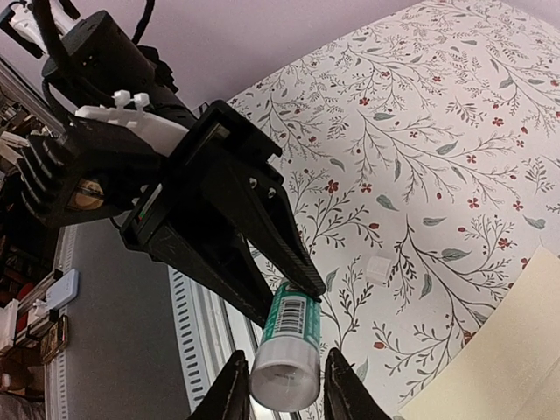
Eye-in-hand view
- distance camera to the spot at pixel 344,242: 34 cm
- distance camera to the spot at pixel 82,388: 39 cm
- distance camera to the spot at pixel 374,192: 35 cm
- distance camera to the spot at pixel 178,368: 34 cm
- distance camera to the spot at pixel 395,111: 40 cm
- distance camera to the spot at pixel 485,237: 26 cm
